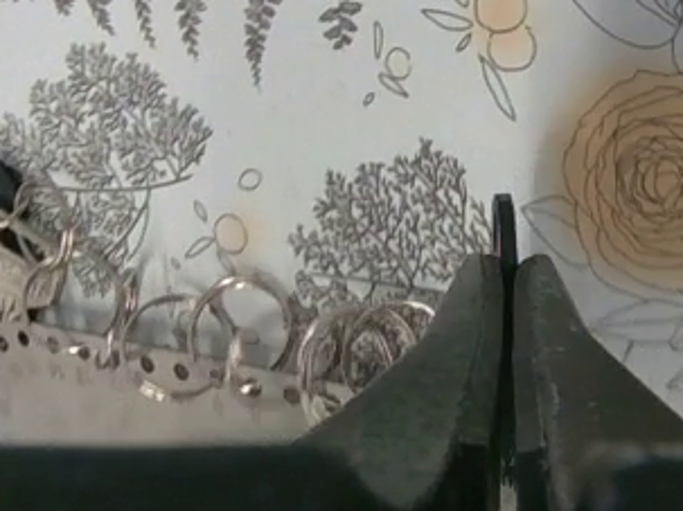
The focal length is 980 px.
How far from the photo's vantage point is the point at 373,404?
93 millimetres

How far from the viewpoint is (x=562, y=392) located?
0.298ft

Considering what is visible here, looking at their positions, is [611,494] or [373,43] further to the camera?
[373,43]

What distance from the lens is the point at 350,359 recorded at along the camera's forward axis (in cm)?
20.6

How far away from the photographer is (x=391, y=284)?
198 millimetres

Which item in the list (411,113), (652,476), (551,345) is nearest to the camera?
(652,476)

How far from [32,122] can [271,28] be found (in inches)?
3.04

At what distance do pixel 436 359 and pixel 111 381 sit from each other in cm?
15.0

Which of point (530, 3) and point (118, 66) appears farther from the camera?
point (118, 66)

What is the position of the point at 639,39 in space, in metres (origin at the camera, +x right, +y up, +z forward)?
(0.050, 0.037, 0.158)

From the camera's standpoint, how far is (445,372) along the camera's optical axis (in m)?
0.099

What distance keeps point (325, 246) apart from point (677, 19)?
3.40 inches

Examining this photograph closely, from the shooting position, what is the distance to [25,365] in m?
0.259

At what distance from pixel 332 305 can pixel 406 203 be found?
2.9 cm

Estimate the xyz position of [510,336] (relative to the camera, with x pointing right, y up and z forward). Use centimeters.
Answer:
(2.0, -0.9, 11.2)

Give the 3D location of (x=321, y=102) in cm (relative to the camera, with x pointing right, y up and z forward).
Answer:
(-0.4, 3.1, 20.0)

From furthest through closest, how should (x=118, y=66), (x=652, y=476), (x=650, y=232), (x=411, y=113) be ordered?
(x=118, y=66), (x=411, y=113), (x=650, y=232), (x=652, y=476)

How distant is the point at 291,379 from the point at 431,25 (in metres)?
0.082

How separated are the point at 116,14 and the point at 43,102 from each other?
33 mm

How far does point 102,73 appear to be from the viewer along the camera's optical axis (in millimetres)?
234

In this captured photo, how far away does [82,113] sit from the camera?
0.788 feet

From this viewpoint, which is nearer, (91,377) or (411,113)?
(411,113)

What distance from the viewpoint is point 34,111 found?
0.819 feet
